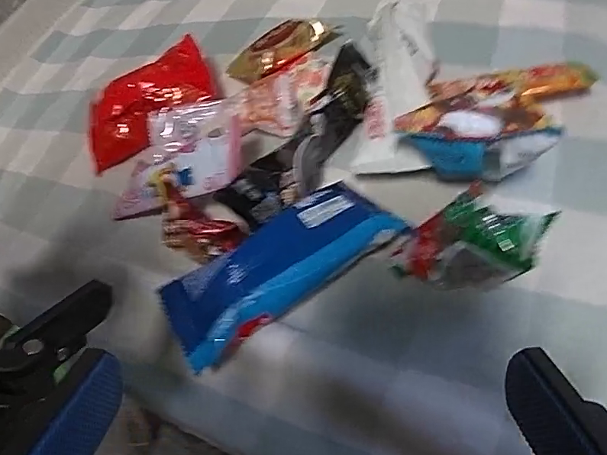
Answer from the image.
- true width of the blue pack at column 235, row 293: 4 centimeters
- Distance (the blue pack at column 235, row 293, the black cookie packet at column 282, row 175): 7 centimeters
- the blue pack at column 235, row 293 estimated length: 12 centimeters
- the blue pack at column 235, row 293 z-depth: 21 centimeters
